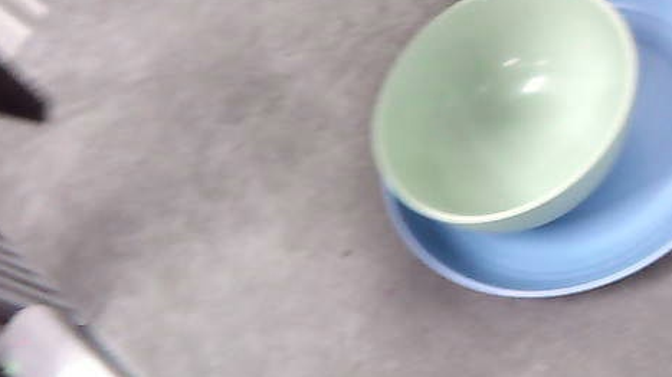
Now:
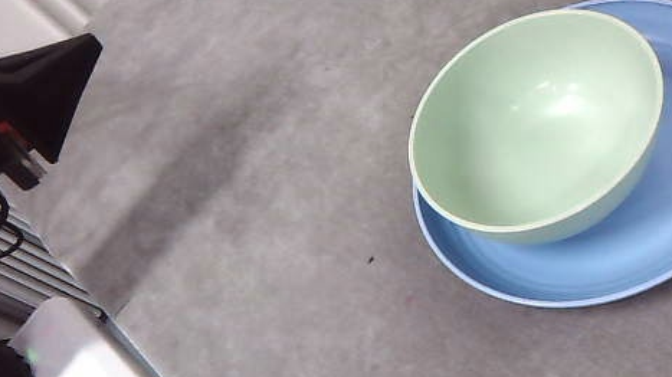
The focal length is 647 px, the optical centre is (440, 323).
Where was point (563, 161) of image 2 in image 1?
[539, 141]
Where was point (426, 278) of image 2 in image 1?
[405, 271]
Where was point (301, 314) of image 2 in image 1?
[279, 314]
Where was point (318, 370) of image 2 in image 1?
[300, 372]
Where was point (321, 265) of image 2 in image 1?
[296, 262]
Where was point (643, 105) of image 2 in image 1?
[619, 79]
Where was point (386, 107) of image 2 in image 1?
[354, 91]
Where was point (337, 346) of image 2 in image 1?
[317, 346]
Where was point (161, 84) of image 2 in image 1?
[121, 78]
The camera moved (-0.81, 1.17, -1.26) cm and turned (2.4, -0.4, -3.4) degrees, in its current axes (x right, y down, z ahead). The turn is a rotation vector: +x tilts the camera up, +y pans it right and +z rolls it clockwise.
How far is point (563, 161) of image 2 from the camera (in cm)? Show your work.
In image 1: (539, 141)
Lens distortion: small
With the camera's turn undone = (539, 141) rotated by (-2.4, 0.4, 3.4) degrees = (552, 176)
Shift in y = 176 − 161 = 15 px
Pixels from centre = 176 − 323 = -147 px
Depth = (focal length × move down − pixels from centre × move ahead) / shift = (647 × 1.17 − (-147) × (-1.26)) / 15 = (756.99 − 185.22) / 15 = 571.77 / 15 = 38.1 cm
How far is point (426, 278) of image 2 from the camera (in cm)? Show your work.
In image 1: (405, 271)
Lens distortion: small
With the camera's turn undone = (405, 271) rotated by (-2.4, 0.4, 3.4) degrees = (412, 296)
Shift in y = 296 − 278 = 18 px
Pixels from centre = 296 − 323 = -27 px
Depth = (focal length × move down − pixels from centre × move ahead) / shift = (647 × 1.17 − (-27) × (-1.26)) / 18 = (756.99 − 34.02) / 18 = 722.97 / 18 = 40.2 cm
